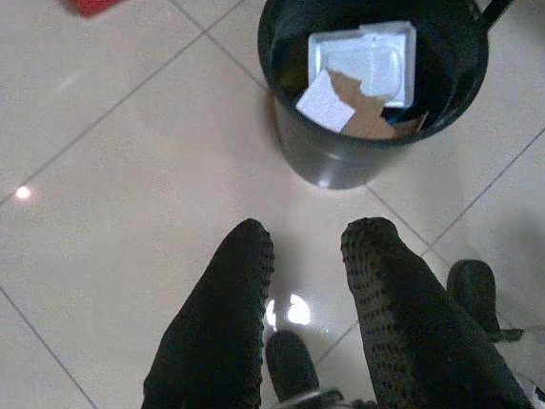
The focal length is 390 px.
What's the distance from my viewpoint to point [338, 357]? 61.3 centimeters.
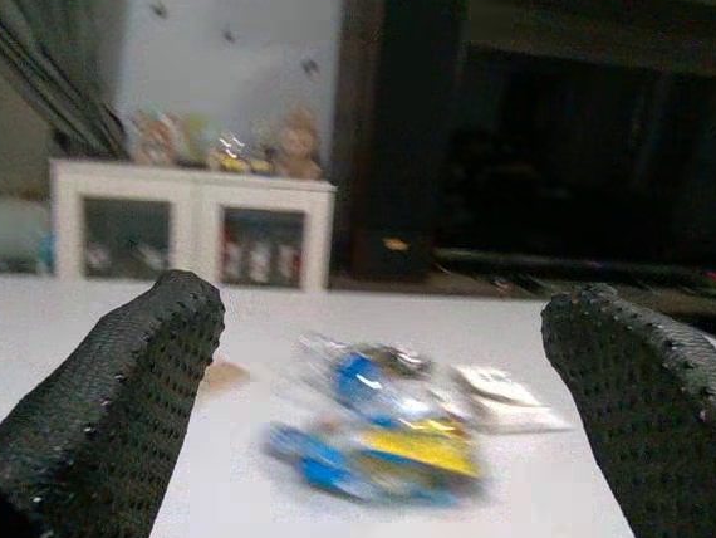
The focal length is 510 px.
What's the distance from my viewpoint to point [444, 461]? 38.8 centimeters.
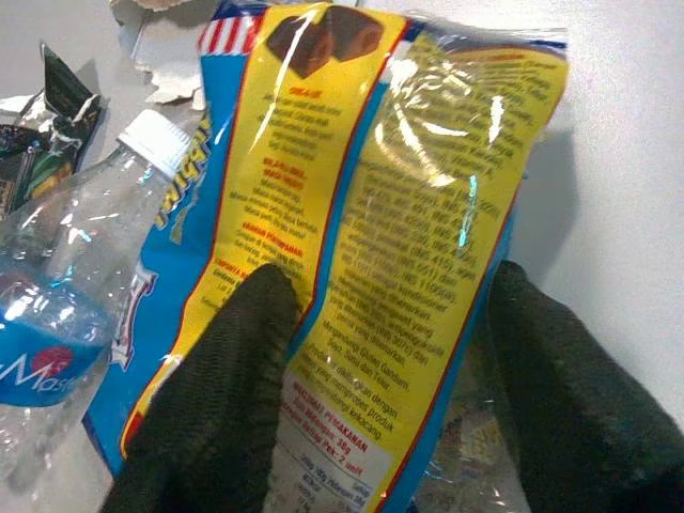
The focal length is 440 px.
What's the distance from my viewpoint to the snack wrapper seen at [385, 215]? 9.0 centimeters.
